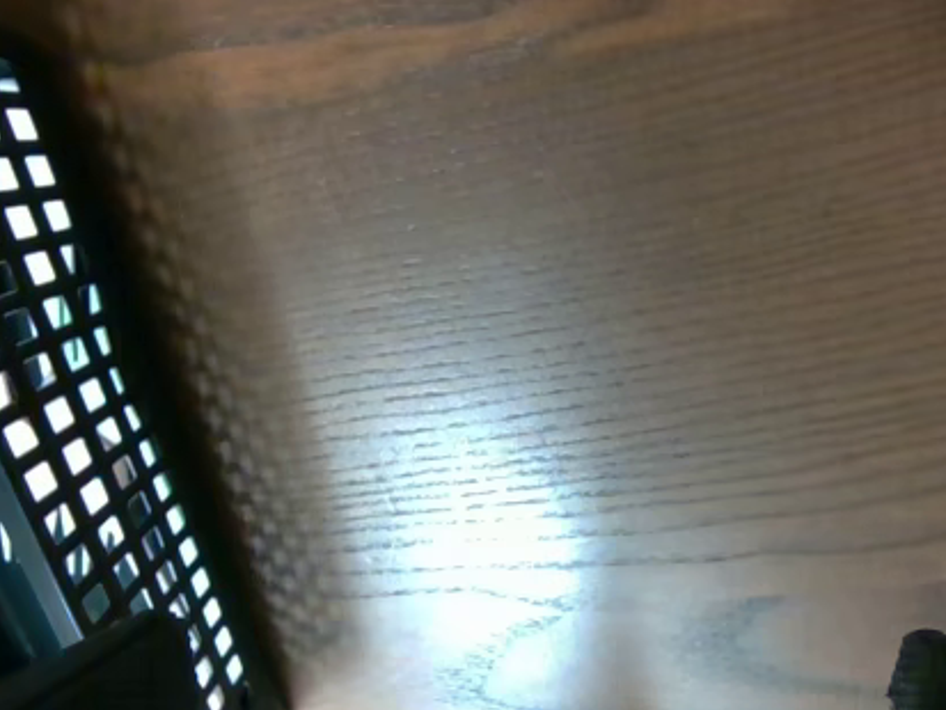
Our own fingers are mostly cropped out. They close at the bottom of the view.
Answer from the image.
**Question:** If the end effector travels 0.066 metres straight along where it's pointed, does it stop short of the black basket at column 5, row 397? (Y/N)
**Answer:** Y

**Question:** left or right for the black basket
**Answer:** left

